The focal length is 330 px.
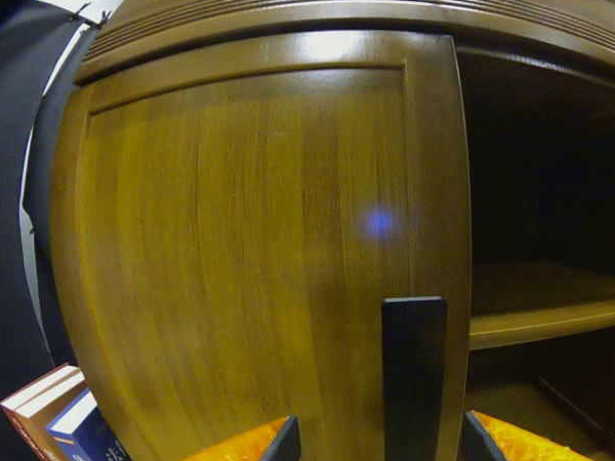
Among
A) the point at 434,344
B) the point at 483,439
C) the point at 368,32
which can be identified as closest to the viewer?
the point at 483,439

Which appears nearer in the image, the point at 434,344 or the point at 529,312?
the point at 434,344

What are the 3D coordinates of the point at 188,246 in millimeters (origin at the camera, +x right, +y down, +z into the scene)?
(-68, 8, 178)

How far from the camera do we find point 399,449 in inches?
5.61

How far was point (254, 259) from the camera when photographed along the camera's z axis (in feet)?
0.58

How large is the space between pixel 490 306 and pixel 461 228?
8.9 cm

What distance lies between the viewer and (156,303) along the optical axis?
0.600 ft

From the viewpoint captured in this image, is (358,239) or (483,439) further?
(358,239)

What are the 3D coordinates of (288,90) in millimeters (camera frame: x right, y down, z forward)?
(-15, -87, 166)

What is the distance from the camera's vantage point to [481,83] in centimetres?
21.1

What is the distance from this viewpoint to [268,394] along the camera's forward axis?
7.13 inches

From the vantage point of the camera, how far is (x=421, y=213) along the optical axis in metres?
0.17

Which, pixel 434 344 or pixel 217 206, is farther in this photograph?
pixel 217 206

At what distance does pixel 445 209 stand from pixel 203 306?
14.9 cm

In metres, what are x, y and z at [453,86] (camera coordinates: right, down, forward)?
(0.075, -0.097, 0.157)

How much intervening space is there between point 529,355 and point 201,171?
625 mm

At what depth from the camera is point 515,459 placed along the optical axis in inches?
2.67

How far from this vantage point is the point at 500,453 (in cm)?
7.4

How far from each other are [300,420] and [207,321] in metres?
0.09

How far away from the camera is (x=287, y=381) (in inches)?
7.05

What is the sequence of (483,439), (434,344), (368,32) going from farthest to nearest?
(368,32)
(434,344)
(483,439)

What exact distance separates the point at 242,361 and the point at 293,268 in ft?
0.24

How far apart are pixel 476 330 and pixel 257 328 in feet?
0.42
